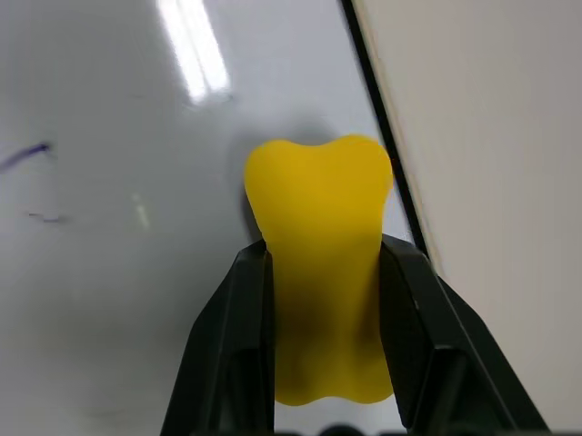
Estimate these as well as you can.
The depth of the spot at pixel (331, 388) is 88 millimeters.
Between the yellow eraser near (318, 263) and the spot at pixel (347, 114), the nearer to the camera turns out to be the yellow eraser near (318, 263).
The camera is separated from the spot at pixel (348, 381) by 88 millimeters.
distance from the yellow eraser near (318, 263) to the spot at pixel (348, 381) is roughly 31 millimeters
The distance from the camera to the spot at pixel (298, 290) is 84 millimeters.
The spot at pixel (227, 203) has a depth from the camera of 101 millimeters.
The spot at pixel (381, 277) is at a depth of 84 millimeters.
From the viewpoint of this photo, the spot at pixel (280, 100) is 103 millimeters away.
